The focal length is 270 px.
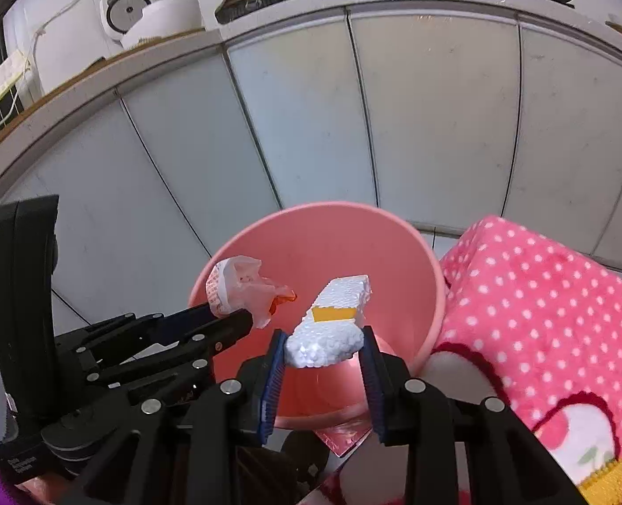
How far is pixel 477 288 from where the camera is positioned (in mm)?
169

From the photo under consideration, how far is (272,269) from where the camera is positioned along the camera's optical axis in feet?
1.047

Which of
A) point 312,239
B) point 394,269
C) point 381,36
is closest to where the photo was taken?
point 394,269

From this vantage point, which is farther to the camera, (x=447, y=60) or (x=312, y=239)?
(x=447, y=60)

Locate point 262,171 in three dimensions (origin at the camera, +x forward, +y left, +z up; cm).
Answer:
(90.6, 17.0, 28.0)

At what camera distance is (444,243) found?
793mm

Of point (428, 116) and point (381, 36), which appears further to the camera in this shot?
point (428, 116)

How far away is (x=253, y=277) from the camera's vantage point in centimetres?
18.3

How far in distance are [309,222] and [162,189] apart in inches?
18.13

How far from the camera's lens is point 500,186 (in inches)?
23.32

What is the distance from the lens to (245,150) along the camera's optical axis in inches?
31.71

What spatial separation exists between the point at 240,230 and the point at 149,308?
1.268 ft

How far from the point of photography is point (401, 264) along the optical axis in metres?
0.245

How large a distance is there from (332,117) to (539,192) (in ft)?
2.021

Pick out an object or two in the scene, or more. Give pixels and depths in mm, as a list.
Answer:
- pink polka-dot cloth (554,301): 143 mm

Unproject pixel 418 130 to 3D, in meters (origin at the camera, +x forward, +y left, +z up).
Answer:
(0.602, -0.270, 0.315)

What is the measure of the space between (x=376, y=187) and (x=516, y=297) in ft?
2.221

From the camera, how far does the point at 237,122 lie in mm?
747
